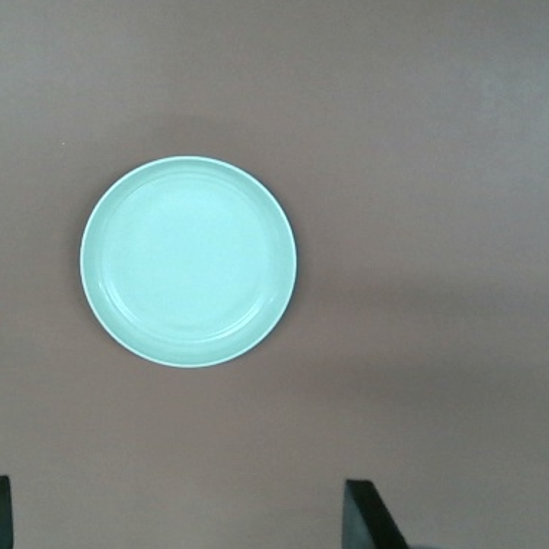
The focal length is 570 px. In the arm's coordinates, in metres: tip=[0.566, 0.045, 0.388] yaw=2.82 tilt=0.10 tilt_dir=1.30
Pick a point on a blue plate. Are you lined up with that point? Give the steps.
Blue plate: at (189, 254)
Spot straight below the gripper: (202, 264)
Error right in the picture: about -0.013 m
Error up in the picture: about 0.009 m
Picture right, in the arm's axes = (cos(yaw), sin(yaw)) = (cos(2.82), sin(2.82)) = (-0.949, 0.316)
Picture up, in the arm's axes = (-sin(yaw), cos(yaw)) = (-0.316, -0.949)
Move = error right * picture right + error up * picture up = -0.013 * (-0.949, 0.316) + 0.009 * (-0.316, -0.949) = (0.009, -0.013) m
Goal = tip + move = (0.566, 0.045) + (0.009, -0.013) = (0.575, 0.032) m
Length of the move = sqrt(0.009^2 + (-0.013)^2) = 0.016 m
Lined up (within 0.02 m)? 0.016 < 0.02, so yes
